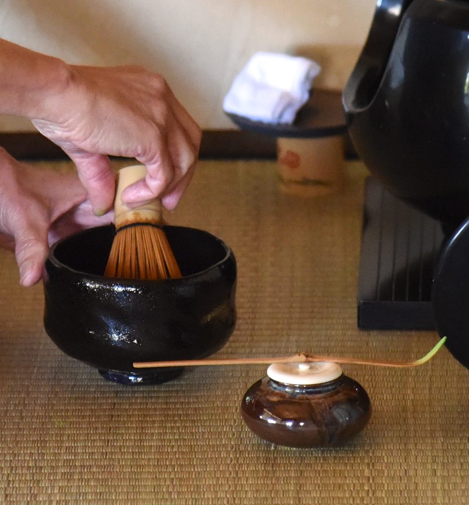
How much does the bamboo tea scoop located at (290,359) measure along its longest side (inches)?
Estimated 6.9 in.
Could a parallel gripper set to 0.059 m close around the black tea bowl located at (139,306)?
nope
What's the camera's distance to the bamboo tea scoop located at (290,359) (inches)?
It's 26.2 in away.
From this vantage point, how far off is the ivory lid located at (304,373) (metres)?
Maybe 0.664 m.
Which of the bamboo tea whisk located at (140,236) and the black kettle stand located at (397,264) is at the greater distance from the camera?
The black kettle stand is the more distant one.
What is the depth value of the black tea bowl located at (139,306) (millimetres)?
Looks like 690 mm.
